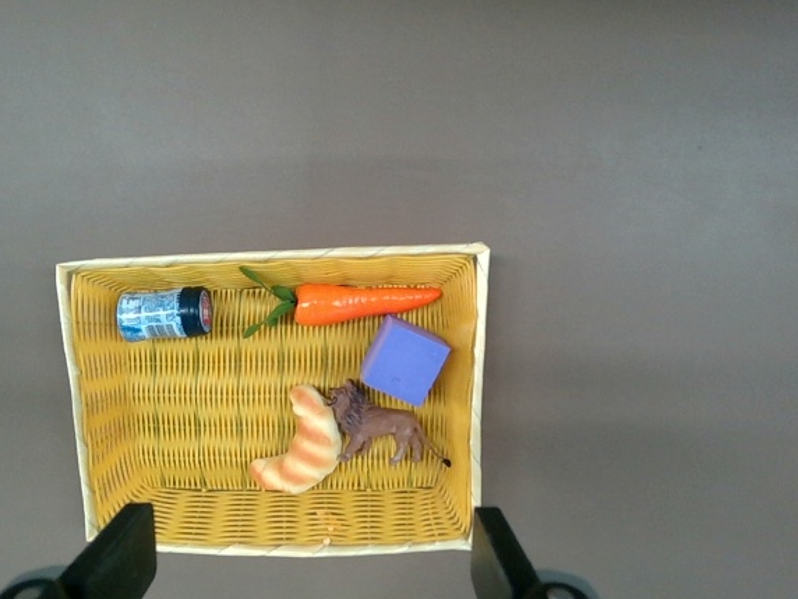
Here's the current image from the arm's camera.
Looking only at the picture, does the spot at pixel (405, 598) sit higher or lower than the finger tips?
Lower.
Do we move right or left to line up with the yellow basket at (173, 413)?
Left.
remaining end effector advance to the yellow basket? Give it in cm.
39.7 centimeters.
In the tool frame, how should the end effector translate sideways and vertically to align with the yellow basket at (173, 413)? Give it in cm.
17.6 centimeters to the left, 8.3 centimeters down.
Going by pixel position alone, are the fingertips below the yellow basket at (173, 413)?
Yes.
